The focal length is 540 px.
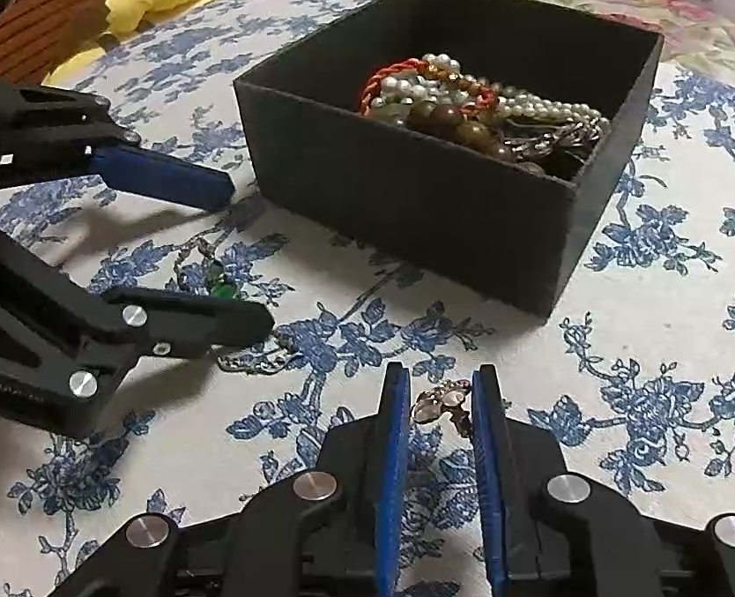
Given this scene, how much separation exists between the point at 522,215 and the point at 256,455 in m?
0.102

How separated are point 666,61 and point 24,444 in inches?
43.43

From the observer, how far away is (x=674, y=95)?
25.4 centimetres

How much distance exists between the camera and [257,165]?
208 mm

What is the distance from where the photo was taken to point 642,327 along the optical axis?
6.43 inches

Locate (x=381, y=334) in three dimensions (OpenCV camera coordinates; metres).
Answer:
(0.004, 0.012, 0.176)

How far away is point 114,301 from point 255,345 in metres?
0.052

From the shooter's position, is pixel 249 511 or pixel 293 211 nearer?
pixel 249 511

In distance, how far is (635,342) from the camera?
0.161 metres

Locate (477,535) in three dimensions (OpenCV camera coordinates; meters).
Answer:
(0.027, 0.062, 0.131)

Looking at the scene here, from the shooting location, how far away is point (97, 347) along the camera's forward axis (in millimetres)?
125

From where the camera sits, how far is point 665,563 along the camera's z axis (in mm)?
64

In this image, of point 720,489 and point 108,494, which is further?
point 108,494

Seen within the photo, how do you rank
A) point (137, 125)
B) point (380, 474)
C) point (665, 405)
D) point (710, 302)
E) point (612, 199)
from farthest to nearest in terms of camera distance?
point (137, 125)
point (612, 199)
point (710, 302)
point (665, 405)
point (380, 474)

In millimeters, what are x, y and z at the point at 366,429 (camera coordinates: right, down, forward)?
(-1, 25, 101)

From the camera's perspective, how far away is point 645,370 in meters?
0.153

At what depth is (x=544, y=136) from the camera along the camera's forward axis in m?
0.195

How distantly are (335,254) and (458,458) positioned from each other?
9.0cm

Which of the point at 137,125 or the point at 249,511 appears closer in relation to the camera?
the point at 249,511

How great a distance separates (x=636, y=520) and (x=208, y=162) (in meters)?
0.236

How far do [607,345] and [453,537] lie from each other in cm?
7.9

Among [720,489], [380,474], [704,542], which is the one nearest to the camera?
[704,542]

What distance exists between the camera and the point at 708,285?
17.0 cm
